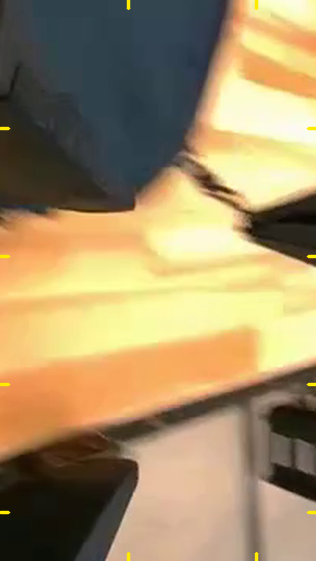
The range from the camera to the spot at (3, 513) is 8.7 cm.
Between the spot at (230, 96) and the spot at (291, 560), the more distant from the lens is the spot at (291, 560).
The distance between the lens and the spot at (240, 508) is 175.0 cm.
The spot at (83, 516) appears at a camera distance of 8.4 cm.
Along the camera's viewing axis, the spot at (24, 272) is 33.1 cm out.
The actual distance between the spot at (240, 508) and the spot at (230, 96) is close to 164.3 cm.
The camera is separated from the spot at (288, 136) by 49.3 cm.
